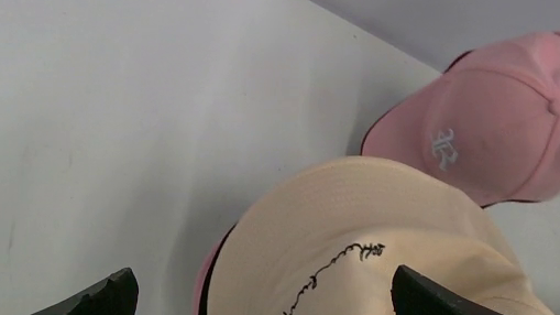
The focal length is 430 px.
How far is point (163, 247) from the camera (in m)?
0.453
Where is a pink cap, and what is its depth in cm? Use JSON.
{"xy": [507, 126], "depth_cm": 40.8}
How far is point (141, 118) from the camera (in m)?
0.489
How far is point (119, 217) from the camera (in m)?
0.443
